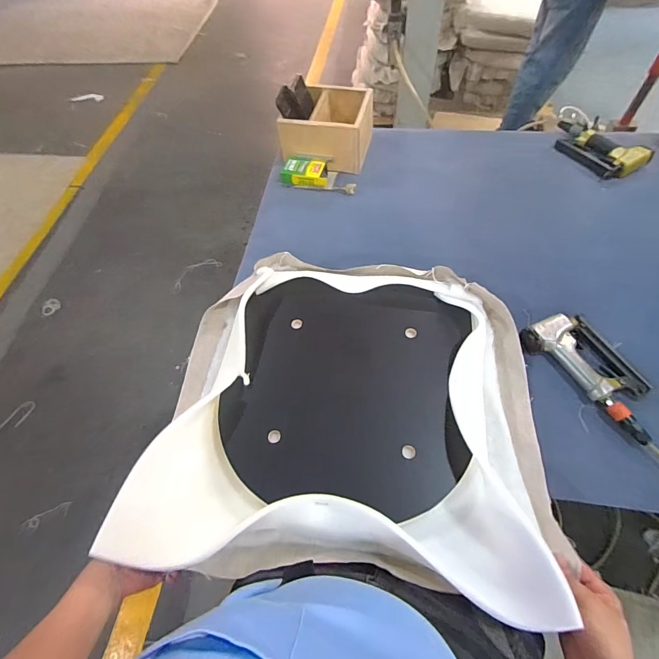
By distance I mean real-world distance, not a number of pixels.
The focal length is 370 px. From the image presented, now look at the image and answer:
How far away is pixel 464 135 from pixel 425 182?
32.9 cm

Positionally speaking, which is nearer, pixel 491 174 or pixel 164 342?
pixel 491 174

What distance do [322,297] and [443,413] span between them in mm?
322

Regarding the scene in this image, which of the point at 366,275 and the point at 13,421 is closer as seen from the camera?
the point at 366,275

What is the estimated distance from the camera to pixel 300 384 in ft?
2.18

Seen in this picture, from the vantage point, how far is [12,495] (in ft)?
4.61

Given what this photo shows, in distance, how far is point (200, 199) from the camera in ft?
6.90

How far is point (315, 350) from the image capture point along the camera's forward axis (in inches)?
27.54

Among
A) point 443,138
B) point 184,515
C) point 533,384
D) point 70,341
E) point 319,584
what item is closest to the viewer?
point 319,584

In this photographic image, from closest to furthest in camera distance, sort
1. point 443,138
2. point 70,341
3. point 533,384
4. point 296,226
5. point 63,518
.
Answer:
point 533,384
point 296,226
point 443,138
point 63,518
point 70,341

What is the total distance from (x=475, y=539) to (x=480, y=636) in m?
0.11

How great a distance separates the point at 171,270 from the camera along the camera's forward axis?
6.252 ft

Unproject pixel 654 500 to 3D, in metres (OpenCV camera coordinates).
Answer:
(0.526, 0.276, 0.599)

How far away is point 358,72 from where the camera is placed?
91.35 inches

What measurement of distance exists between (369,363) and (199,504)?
1.189 ft

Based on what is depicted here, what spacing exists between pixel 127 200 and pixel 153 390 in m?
1.16

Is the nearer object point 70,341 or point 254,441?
point 254,441

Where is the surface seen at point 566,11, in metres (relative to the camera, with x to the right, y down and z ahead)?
(0.776, -1.041, 1.213)

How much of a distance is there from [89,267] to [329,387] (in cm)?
183.6

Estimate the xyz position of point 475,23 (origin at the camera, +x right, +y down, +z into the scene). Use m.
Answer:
(0.727, -1.519, 1.843)

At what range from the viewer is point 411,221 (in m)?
0.94

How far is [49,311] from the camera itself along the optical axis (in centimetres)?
182.5

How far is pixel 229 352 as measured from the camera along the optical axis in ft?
2.27
